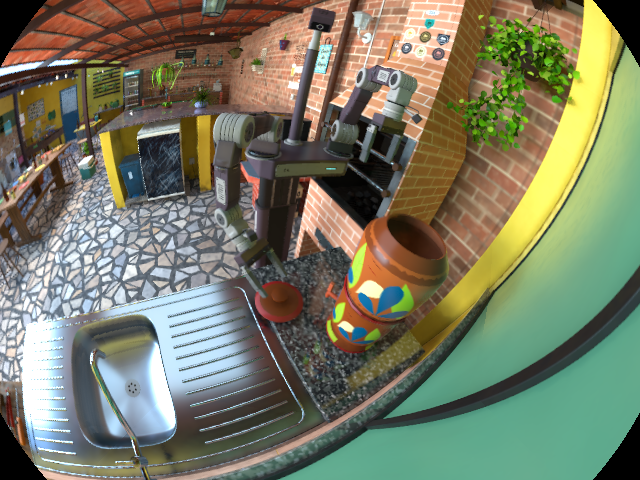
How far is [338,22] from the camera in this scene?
1.59 m

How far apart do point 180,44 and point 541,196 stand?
8305 mm

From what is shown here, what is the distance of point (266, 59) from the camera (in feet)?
10.65

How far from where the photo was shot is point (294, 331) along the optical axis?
67.3 centimetres

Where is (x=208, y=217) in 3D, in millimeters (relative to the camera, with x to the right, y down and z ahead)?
(-1317, -266, 2352)

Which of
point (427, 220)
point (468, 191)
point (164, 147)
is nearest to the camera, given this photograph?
point (468, 191)

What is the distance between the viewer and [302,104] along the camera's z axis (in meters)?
0.82

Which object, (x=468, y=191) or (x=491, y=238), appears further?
(x=468, y=191)

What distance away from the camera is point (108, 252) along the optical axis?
5.153 ft

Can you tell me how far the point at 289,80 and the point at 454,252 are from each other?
10.487 ft

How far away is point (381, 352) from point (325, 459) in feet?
1.52

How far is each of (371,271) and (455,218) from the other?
4.013 feet

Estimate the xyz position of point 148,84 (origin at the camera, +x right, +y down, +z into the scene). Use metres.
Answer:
(-5.706, -5.174, 4.352)

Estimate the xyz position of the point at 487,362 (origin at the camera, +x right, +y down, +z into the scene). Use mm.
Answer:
(252, 184, 224)

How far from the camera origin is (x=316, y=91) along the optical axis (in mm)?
2253

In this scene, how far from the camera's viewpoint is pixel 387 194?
0.98 meters

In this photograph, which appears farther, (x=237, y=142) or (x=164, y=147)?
(x=164, y=147)

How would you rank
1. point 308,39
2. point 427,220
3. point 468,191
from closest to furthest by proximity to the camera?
point 468,191 < point 427,220 < point 308,39

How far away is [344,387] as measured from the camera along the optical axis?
0.56 metres

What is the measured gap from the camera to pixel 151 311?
1.953 feet

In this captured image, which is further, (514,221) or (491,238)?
(491,238)

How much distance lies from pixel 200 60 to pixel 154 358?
8.48 m

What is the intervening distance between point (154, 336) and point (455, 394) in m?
0.94
